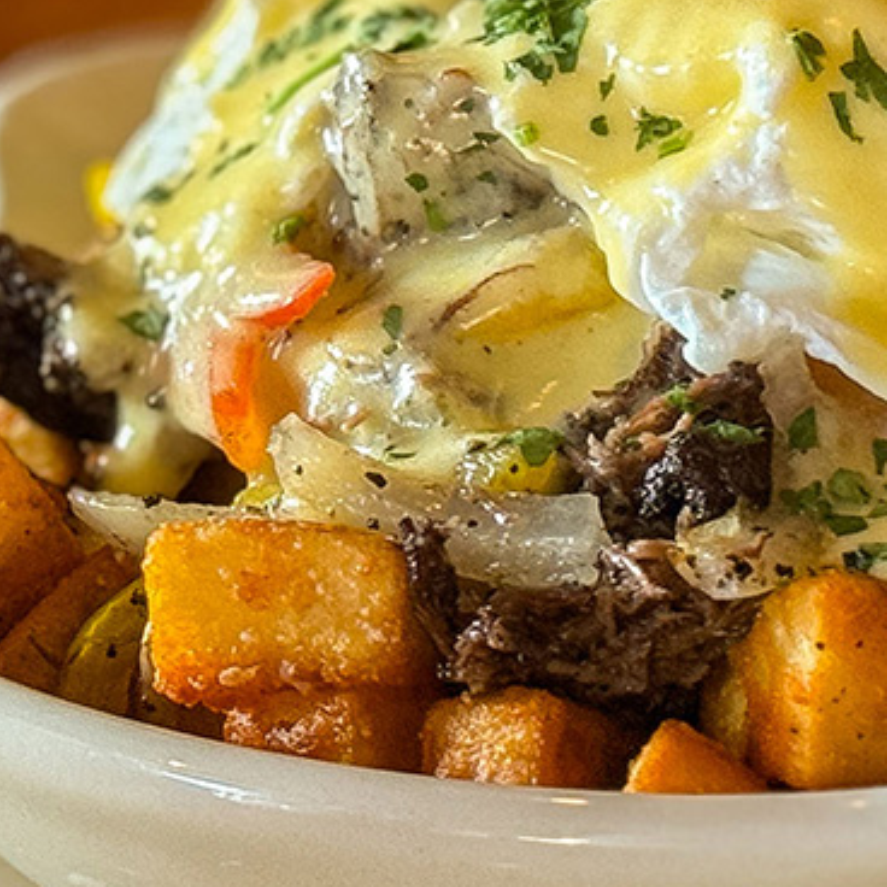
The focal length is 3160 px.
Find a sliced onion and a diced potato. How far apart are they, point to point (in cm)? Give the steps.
Sliced onion: pixel (463, 517), depth ≈ 25.6 cm
Diced potato: pixel (278, 611), depth ≈ 25.2 cm
Offset in the image plane ≈ 1.7 cm
Depth offset = 25.6 − 25.2 = 0.4 cm
Distance = √(offset in the image plane² + depth offset²) = √(1.7² + 0.4²) = 1.7 cm
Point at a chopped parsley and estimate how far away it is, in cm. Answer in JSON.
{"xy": [541, 20], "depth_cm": 27.5}
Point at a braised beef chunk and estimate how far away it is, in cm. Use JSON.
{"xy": [603, 635], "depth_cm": 25.1}
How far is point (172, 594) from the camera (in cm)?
25.2
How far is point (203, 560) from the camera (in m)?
0.253
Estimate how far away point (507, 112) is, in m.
0.269
